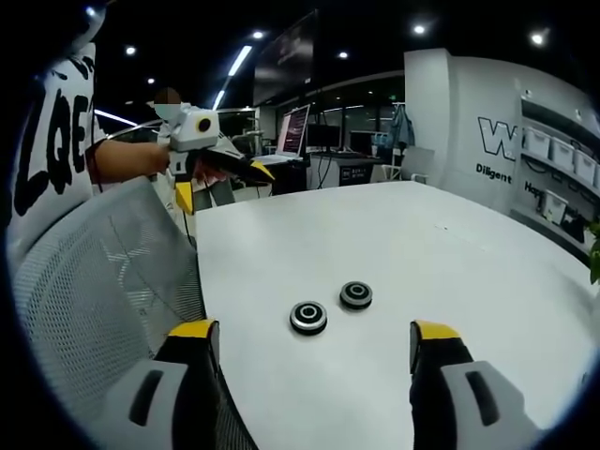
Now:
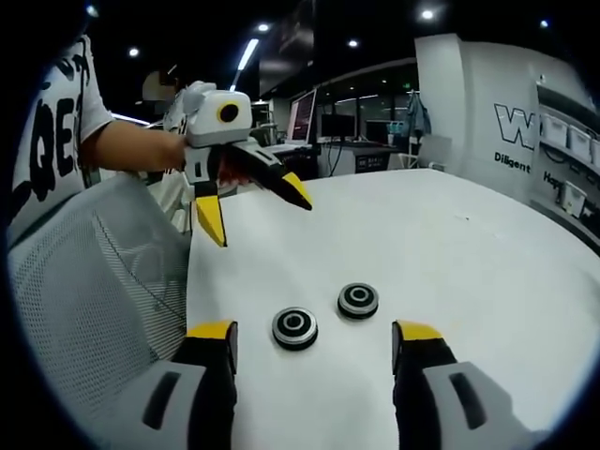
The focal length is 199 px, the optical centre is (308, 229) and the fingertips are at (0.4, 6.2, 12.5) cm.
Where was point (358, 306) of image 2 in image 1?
[357, 298]
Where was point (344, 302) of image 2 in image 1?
[345, 295]
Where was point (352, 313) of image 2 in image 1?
[352, 304]
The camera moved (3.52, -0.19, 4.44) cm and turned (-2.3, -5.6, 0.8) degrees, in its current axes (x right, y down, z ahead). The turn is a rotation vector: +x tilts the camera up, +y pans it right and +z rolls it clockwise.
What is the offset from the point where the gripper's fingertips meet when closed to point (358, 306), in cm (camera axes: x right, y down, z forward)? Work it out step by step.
Match in image 1: (357, 298)
Lens distortion: small
Without the rotation = (357, 298) rotated by (2.3, 5.6, -0.8) degrees = (378, 290)
Parallax in x = 378 - 358 = 20 px
Pixels from centre = 378 - 308 = 70 px
Depth = (focal length × move right - pixels from centre × move ahead) / parallax = (199 × 3.52 - 70 × 4.44) / 20 = (700.48 - 310.8) / 20 = 389.68 / 20 = 19.5 cm
Right of the camera ≈ 5.3 cm
Down from the camera ≈ 8.0 cm
Offset = (right, down, depth) - fingertips = (5.3, 8.0, 19.5) - (0.4, 6.2, 12.5) = (4.9, 1.8, 7.0) cm
Would closing now pinch that exact spot? no
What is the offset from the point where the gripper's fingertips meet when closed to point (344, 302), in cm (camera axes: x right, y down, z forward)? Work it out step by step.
Match in image 1: (345, 295)
Lens distortion: small
Without the rotation = (345, 295) rotated by (2.3, 5.6, -0.8) degrees = (366, 287)
Parallax in x = 366 - 344 = 22 px
Pixels from centre = 366 - 308 = 58 px
Depth = (focal length × move right - pixels from centre × move ahead) / parallax = (199 × 3.52 - 58 × 4.44) / 22 = (700.48 - 257.52) / 22 = 442.96 / 22 = 20.1 cm
Right of the camera ≈ 3.9 cm
Down from the camera ≈ 7.8 cm
Offset = (right, down, depth) - fingertips = (3.9, 7.8, 20.1) - (0.4, 6.2, 12.5) = (3.5, 1.6, 7.6) cm
Would closing now pinch that exact spot? no
